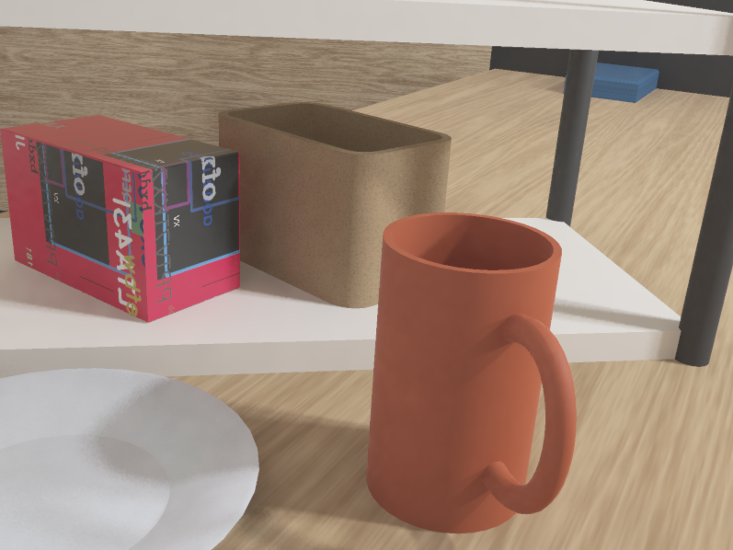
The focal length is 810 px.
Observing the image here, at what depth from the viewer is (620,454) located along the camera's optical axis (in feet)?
1.194

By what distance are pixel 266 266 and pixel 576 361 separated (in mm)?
189

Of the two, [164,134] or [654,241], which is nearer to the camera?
[164,134]

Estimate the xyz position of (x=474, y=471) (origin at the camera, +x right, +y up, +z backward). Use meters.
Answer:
(0.039, -0.072, -0.298)

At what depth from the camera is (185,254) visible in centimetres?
42.6

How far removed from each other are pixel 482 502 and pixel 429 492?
0.067 ft

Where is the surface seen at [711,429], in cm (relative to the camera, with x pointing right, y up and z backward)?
(16.5, -7.4, -38.9)

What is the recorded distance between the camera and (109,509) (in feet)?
0.996

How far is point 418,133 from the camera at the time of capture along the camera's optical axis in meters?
0.485

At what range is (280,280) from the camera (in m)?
0.483

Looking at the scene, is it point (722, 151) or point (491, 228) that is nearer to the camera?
point (491, 228)

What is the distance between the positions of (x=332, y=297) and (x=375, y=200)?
6.2 cm

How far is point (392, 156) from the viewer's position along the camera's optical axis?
1.407ft

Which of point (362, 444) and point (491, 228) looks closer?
point (491, 228)

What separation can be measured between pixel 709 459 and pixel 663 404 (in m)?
0.047

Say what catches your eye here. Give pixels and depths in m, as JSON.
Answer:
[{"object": "bin", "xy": [329, 192], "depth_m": 0.434}, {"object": "box", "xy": [124, 211], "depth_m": 0.405}, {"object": "mug", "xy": [467, 373], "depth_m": 0.282}]

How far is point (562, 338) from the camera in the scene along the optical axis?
43.7cm

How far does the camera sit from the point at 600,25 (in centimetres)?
37.5
